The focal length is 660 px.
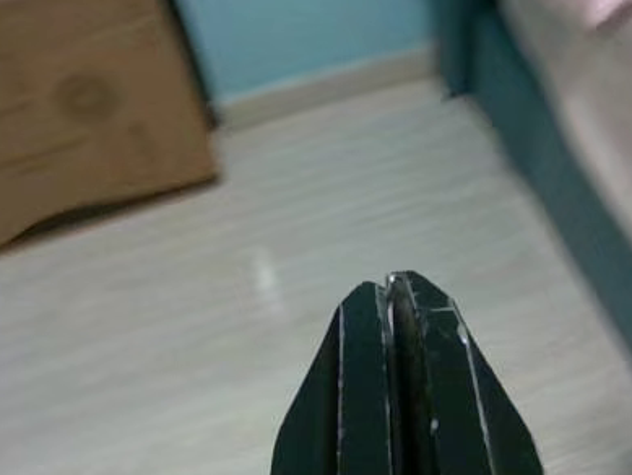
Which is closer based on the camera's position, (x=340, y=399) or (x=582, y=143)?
(x=340, y=399)

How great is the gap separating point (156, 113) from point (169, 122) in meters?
0.026

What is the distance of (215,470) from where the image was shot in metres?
0.846

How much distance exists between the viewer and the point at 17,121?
0.911 meters

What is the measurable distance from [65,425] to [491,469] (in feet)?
3.047

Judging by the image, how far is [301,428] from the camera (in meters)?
0.075

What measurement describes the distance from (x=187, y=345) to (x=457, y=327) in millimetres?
891

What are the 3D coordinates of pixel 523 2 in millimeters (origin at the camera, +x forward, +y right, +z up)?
(837, 268, 302)

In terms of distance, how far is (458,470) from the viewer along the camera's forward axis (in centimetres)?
6.6

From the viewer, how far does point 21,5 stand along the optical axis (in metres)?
0.813

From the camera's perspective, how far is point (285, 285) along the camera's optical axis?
98.2cm

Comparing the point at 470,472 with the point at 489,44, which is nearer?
the point at 470,472

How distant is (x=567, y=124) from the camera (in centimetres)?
79.3

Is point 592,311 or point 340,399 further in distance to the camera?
point 592,311

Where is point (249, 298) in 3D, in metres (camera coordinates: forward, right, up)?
(0.976, -0.096, -0.089)

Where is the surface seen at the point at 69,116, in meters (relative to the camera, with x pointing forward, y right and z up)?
(0.924, -0.340, 0.167)

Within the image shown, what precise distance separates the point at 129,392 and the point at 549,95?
0.681m

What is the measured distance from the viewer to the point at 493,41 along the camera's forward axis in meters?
0.964

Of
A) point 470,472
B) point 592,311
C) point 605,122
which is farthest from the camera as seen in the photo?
point 592,311

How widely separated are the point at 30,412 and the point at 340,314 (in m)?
0.937

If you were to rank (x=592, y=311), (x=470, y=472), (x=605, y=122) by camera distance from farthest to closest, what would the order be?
(x=592, y=311) > (x=605, y=122) > (x=470, y=472)

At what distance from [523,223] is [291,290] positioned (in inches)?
14.45

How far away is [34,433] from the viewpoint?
2.939 ft
